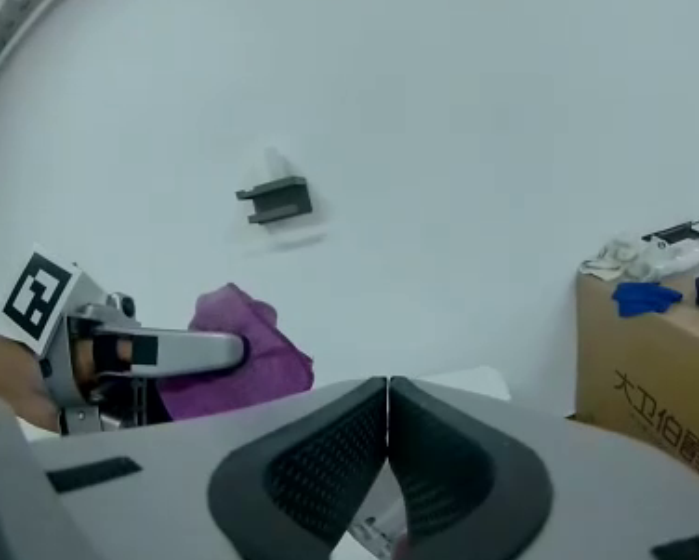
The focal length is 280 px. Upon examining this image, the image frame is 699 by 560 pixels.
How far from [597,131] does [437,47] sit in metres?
0.522

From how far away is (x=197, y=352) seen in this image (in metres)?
0.190

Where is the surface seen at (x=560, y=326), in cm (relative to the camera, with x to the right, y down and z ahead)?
(64.1, 15.9, 72.0)

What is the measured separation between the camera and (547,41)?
19.73 inches

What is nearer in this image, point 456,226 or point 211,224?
point 456,226

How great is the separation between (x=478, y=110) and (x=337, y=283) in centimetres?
61.3

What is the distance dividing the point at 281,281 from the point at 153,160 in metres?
0.596

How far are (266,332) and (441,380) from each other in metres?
0.624

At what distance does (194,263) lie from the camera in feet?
2.837

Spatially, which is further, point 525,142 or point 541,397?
point 541,397

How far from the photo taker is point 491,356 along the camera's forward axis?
781 millimetres

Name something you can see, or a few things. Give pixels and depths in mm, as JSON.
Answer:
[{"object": "cloth", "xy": [255, 345], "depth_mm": 217}]

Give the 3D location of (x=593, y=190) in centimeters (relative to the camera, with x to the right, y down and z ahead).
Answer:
(69.2, -24.4, 59.4)

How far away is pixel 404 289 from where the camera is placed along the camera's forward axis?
76.9 cm

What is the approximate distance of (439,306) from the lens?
0.765 metres

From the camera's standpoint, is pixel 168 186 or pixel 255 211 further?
pixel 168 186

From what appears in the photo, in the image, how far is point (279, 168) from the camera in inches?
27.16

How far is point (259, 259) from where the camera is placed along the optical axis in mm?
819
